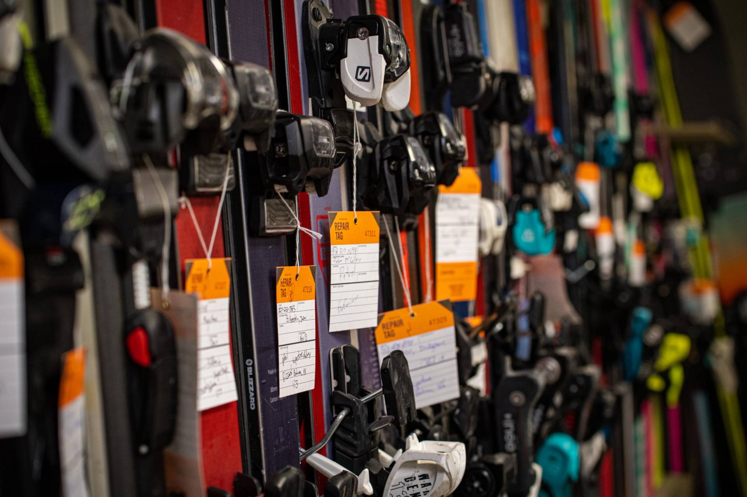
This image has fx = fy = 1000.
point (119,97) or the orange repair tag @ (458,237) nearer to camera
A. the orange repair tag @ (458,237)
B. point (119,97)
B.
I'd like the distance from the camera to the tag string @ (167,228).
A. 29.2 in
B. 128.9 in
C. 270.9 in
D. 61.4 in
A.
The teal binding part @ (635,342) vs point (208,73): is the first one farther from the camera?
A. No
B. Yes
B.
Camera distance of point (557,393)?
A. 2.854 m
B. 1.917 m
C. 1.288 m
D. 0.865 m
C.
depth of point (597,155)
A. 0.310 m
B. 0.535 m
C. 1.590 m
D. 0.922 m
C.
